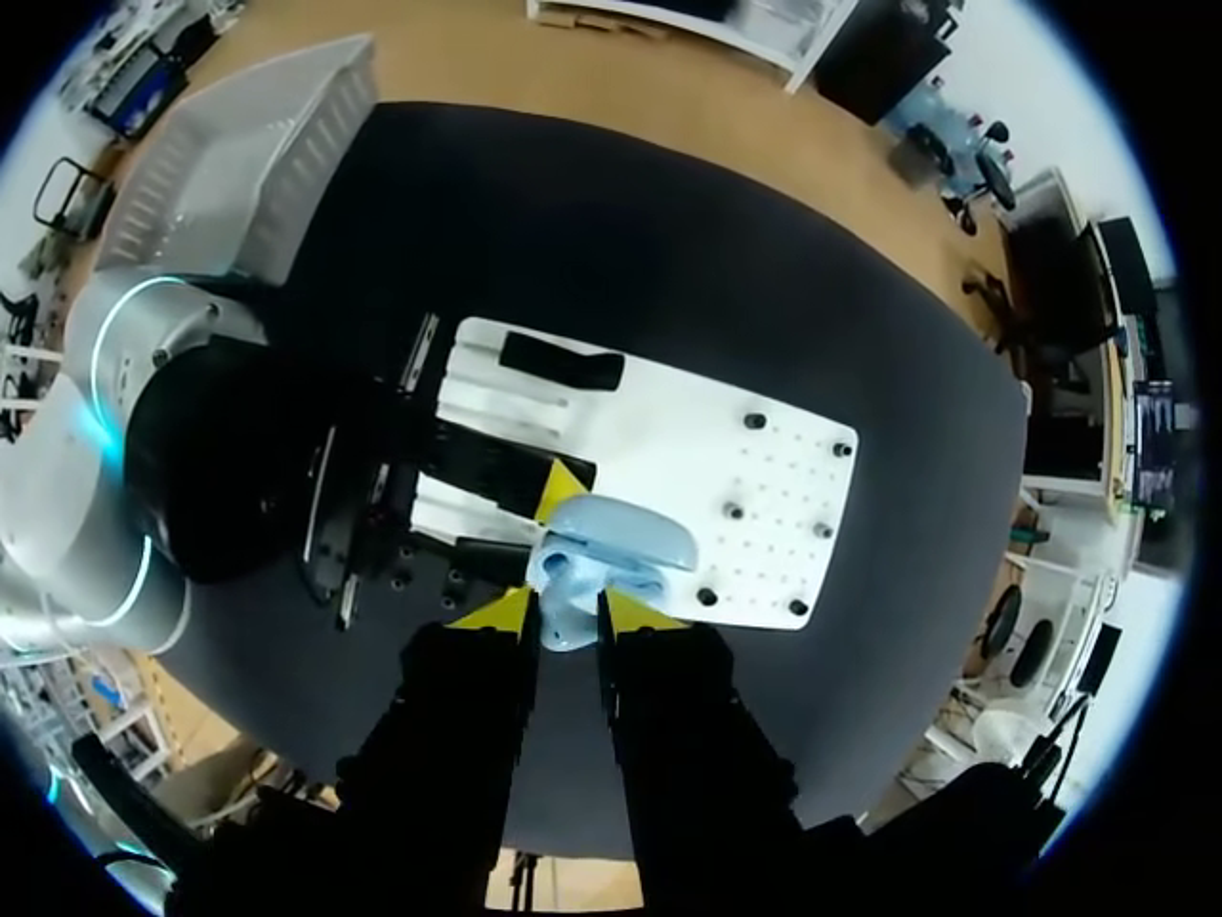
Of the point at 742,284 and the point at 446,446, the point at 742,284 is lower.
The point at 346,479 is 0.121 metres above the work surface.
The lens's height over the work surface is 0.251 metres.
